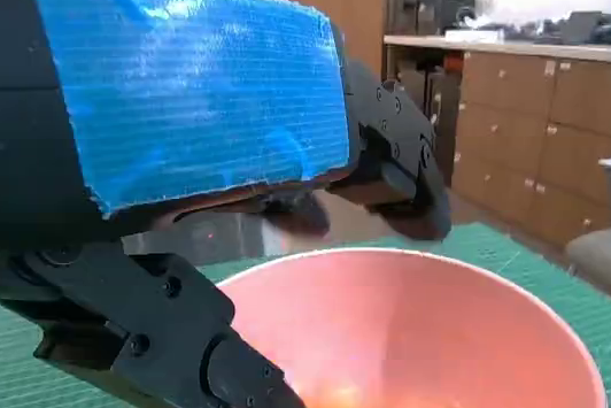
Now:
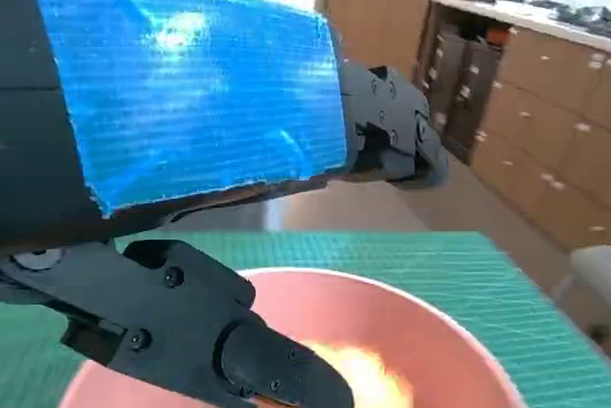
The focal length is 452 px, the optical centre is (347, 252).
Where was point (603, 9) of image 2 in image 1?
[545, 22]
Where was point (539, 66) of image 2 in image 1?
[498, 82]
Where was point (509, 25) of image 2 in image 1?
[463, 51]
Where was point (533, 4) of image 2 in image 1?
[480, 29]
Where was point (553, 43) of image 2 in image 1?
[507, 59]
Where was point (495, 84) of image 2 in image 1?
[461, 107]
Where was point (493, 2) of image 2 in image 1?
[443, 34]
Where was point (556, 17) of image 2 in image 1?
[505, 36]
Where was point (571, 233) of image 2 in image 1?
[563, 231]
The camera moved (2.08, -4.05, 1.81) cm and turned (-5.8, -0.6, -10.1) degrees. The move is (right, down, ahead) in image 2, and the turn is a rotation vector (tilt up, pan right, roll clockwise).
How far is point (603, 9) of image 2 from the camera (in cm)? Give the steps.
Same point in image 1: (545, 22)
Lens distortion: small
Corrected for the turn = (545, 22) rotated by (5.8, 0.6, 10.1) degrees = (606, 2)
Parallax in y = 2 - 9 = -7 px, too small to triangulate
Depth ~ 203.1 cm
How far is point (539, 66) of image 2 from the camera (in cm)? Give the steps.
Same point in image 1: (498, 82)
Lens distortion: small
Corrected for the turn = (498, 82) rotated by (5.8, 0.6, 10.1) degrees = (543, 59)
Parallax in y = 59 - 66 = -7 px, too small to triangulate
Depth ~ 204.6 cm
